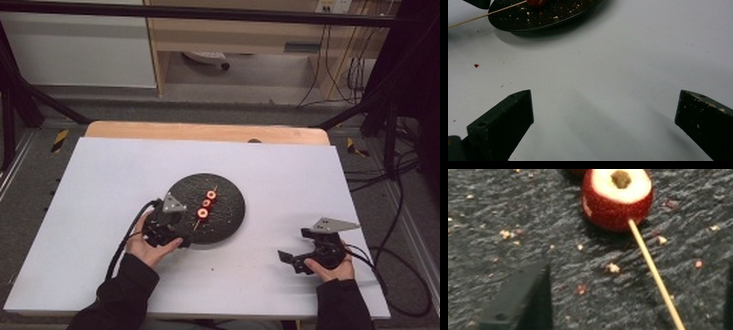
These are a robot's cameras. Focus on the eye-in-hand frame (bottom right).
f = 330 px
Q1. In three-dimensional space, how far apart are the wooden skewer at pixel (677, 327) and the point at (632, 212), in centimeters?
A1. 5.0 cm.

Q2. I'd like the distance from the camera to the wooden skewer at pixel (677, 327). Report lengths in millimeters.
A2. 117 mm.

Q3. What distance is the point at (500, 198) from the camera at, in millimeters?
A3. 157 mm.

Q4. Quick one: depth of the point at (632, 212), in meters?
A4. 0.137 m.

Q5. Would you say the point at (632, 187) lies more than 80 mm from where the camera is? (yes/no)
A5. Yes.

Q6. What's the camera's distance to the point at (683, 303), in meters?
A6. 0.129 m.

